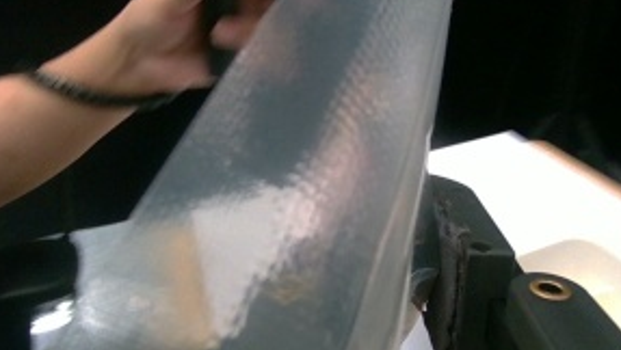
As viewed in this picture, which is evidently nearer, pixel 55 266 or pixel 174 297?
pixel 174 297

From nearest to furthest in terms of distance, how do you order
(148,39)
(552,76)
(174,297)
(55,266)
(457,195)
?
(174,297), (457,195), (148,39), (55,266), (552,76)

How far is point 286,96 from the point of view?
0.256ft

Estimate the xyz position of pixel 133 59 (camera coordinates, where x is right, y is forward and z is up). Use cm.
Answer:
(-13.2, 36.4, 8.6)

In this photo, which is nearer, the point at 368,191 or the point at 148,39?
the point at 368,191

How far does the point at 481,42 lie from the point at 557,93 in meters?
0.348

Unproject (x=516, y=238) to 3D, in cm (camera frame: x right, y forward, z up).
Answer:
(22.9, 50.6, -7.1)

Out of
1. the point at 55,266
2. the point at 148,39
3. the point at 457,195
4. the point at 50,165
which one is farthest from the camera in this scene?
the point at 55,266

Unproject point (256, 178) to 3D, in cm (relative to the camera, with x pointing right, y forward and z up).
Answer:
(-0.8, 7.4, -0.1)

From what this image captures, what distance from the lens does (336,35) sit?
3.20 inches

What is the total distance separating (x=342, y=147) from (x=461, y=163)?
0.621m

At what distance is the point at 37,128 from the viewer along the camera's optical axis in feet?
1.267

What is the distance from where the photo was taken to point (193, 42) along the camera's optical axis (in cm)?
34.4

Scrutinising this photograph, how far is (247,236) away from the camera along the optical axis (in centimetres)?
7.1

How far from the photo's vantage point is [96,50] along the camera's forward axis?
37.2 centimetres

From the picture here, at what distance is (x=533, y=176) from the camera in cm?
61.0

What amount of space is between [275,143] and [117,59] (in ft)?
1.090

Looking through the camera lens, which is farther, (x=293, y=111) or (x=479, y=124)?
(x=479, y=124)

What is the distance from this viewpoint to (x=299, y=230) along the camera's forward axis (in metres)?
0.074

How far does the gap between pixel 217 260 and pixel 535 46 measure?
5.360ft

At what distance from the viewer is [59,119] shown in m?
0.387

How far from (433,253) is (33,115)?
380mm

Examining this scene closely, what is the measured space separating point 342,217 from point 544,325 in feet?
0.112
